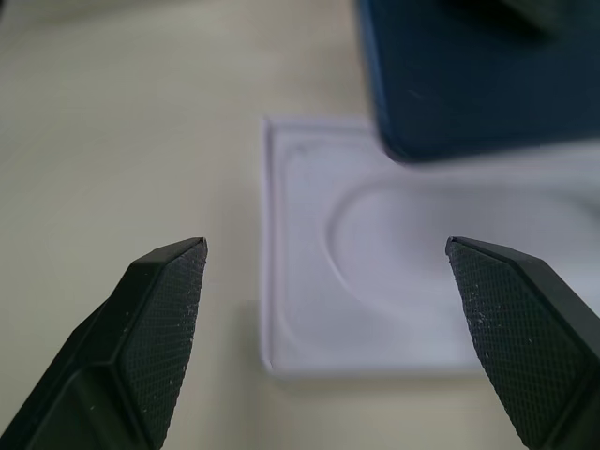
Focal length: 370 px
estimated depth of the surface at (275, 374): 4.6 inches.
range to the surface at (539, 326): 2.5 inches.
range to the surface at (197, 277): 3.7 inches.
